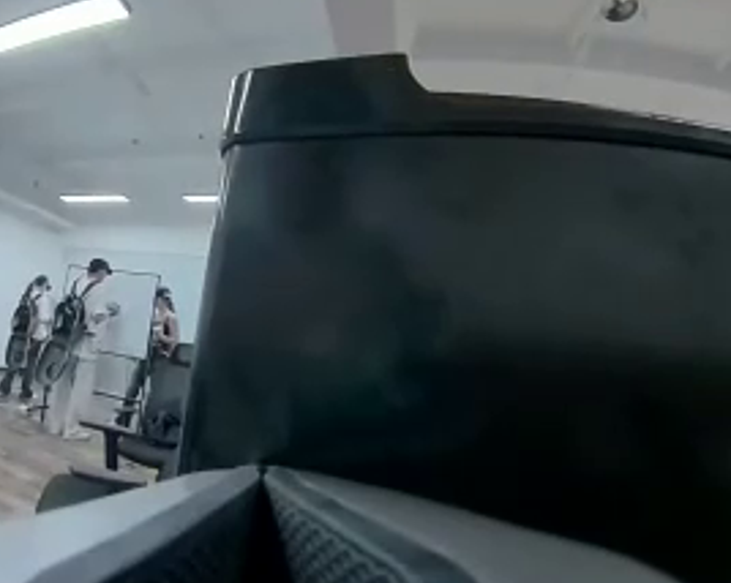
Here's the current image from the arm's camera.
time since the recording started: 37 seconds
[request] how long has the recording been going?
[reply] it's been going for 37 seconds.
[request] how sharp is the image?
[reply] pretty soft and blurry
[request] is the spot at <585, 366> behind the spot at <4, 74> depth-wise
[reply] nope
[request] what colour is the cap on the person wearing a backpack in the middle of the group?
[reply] the cap looks black.
[request] Depth comparison between the spot at <219, 44> and the spot at <380, 238>: which is farther?
[reply] the spot at <219, 44>
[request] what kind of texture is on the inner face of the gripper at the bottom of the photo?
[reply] it has a bumpy, repeating grid-like texture.
[request] How far away does the spot at <274, 42> sit from the point where this was shot? Roughly is fine.
[reply] 11ft
